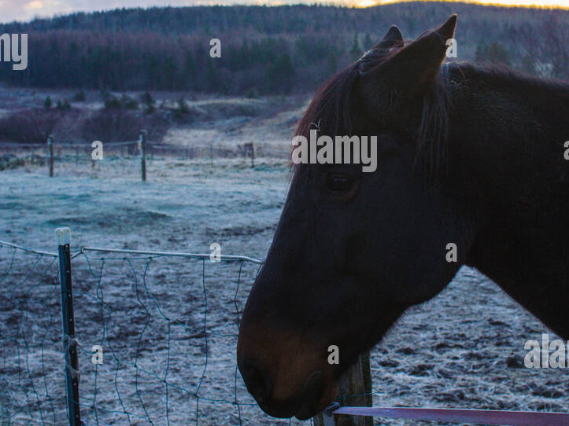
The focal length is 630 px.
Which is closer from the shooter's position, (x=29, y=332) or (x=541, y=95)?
(x=541, y=95)

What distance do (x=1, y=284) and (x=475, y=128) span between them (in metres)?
8.54

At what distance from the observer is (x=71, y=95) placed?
265ft

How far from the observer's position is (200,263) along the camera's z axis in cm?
977

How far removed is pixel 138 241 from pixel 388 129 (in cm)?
1031

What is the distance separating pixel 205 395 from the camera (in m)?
5.45

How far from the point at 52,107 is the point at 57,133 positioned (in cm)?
1535

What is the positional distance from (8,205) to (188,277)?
24.6 feet

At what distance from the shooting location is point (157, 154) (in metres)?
33.0

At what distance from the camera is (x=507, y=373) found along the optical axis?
553cm

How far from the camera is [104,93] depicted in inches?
2884

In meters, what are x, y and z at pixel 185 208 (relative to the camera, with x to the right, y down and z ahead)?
(-2.25, -0.11, 14.66)

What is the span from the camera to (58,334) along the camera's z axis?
6901mm

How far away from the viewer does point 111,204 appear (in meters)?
14.7

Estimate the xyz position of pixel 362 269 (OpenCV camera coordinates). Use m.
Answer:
(0.21, 0.15, 1.66)

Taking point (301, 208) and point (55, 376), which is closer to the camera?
point (301, 208)

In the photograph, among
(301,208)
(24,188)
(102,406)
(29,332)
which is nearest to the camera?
(301,208)

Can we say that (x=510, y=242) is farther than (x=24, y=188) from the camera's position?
No

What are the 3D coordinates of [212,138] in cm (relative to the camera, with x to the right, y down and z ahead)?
(-529, -552, 4689)

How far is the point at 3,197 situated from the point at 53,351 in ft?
33.8

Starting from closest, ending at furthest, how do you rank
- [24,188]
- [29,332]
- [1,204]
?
1. [29,332]
2. [1,204]
3. [24,188]

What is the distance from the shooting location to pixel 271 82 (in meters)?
73.4

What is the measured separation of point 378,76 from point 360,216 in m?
0.38
